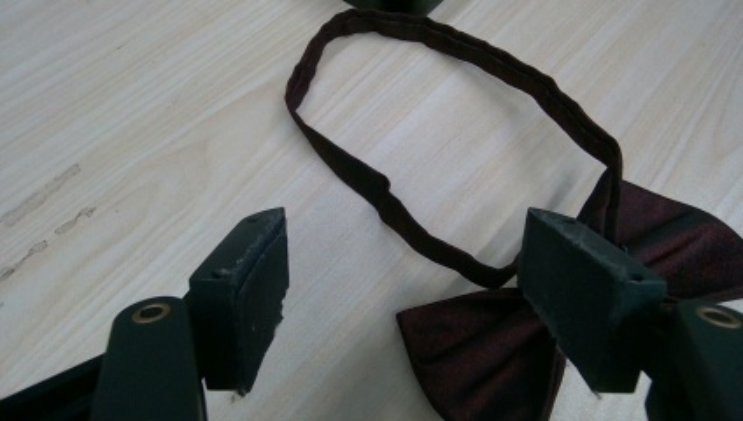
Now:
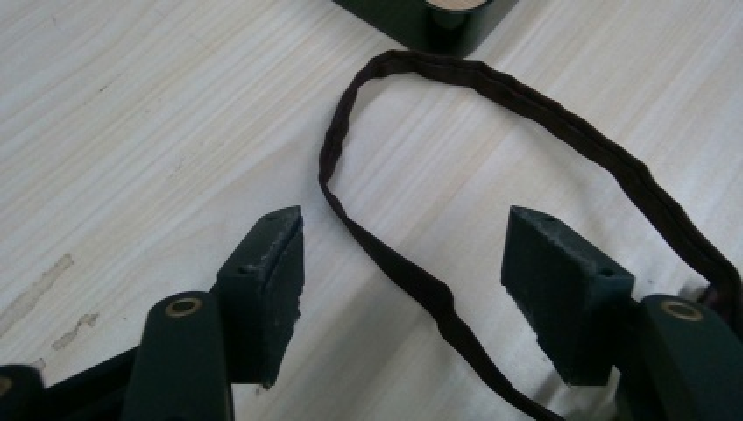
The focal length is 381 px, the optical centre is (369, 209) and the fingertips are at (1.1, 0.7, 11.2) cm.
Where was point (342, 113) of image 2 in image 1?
[309, 54]
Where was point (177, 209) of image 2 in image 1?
[170, 131]
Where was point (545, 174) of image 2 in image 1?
[481, 104]
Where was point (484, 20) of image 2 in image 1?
out of view
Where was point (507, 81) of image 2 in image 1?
[447, 30]
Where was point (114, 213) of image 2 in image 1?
[119, 134]
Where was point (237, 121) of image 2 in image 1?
[226, 68]
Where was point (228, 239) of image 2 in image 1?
[208, 154]
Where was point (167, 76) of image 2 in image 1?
[173, 37]
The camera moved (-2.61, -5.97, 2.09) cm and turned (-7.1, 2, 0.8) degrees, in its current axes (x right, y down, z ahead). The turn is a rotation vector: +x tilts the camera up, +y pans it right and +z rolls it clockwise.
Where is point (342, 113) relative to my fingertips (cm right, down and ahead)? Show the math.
Same point in image 1: (309, 54)
Lens distortion: small
Without the rotation = (309, 54) rotated by (7.1, -2, -0.8) degrees = (288, -4)
Shift in y = -4 - 113 = -117 px
Pixels from centre = -4 - 209 = -213 px
Depth = (focal length × move down - pixels from centre × move ahead) / shift = (381 × (-5.97) - (-213) × 2.09) / (-117) = (-2274.57 - (-445.17)) / (-117) = -1829.4 / (-117) = 15.6 cm
Right of the camera = (x - centre x) × depth / focal length = (342 - 369) × 15.6 / 381 = -1.1 cm
Down from the camera = (y - centre y) × depth / focal length = (113 - 209) × 15.6 / 381 = -3.9 cm
From the fingertips = (right, down, depth) - fingertips = (-1.1, -3.9, 15.6) - (1.1, 0.7, 11.2) = (-2.2, -4.6, 4.4) cm
Between the fingers? no
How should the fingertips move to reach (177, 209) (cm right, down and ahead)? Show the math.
Same point in image 1: (170, 131)
Lens distortion: small
Without the rotation = (170, 131) rotated by (7.1, -2, -0.8) degrees = (144, 81)
Shift in y = 81 - 209 = -128 px
Pixels from centre = 81 - 209 = -128 px
Depth = (focal length × move down - pixels from centre × move ahead) / shift = (381 × (-5.97) - (-128) × 2.09) / (-128) = (-2274.57 - (-267.52)) / (-128) = -2007.05 / (-128) = 15.7 cm
Right of the camera = (x - centre x) × depth / focal length = (177 - 369) × 15.7 / 381 = -7.9 cm
Down from the camera = (y - centre y) × depth / focal length = (209 - 209) × 15.7 / 381 = 0.0 cm
From the fingertips = (right, down, depth) - fingertips = (-7.9, 0.0, 15.7) - (1.1, 0.7, 11.2) = (-9.0, -0.7, 4.5) cm
Between the fingers? no
